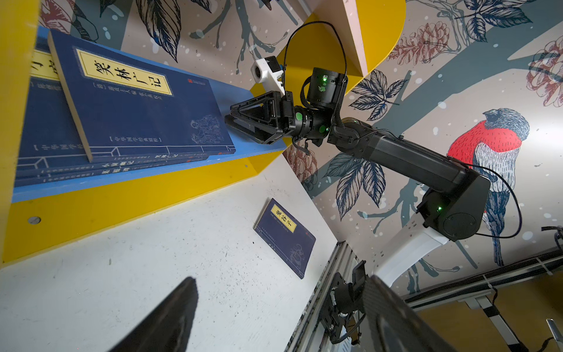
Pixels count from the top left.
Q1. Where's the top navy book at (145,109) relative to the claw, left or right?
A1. left

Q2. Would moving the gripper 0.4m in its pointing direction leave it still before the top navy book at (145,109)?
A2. No

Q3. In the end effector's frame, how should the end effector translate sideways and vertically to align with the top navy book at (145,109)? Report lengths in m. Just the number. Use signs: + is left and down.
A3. +0.155, -0.045

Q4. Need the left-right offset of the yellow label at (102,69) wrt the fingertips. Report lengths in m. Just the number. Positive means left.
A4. +0.186

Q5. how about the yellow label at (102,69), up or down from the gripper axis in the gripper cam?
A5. up

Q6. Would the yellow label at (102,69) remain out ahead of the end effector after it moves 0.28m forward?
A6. No

